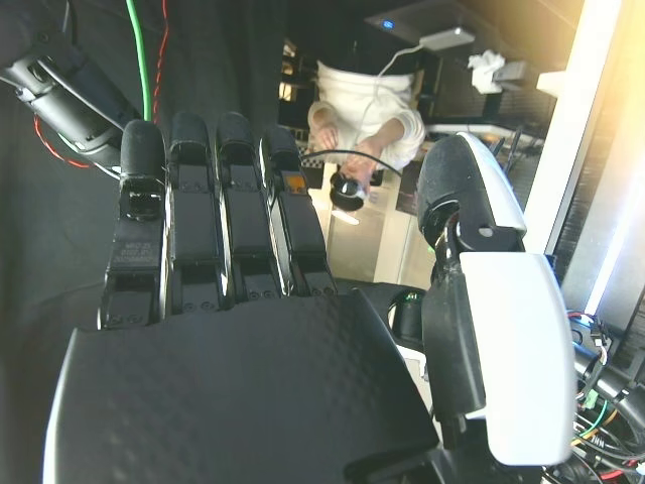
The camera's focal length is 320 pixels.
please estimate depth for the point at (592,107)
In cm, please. 33.3
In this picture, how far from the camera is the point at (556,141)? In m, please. 0.410
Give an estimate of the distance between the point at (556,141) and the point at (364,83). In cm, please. 109.1
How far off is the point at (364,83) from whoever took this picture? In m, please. 1.322
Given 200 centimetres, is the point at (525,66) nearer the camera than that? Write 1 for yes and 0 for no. 1
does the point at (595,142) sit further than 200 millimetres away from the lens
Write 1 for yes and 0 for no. 1
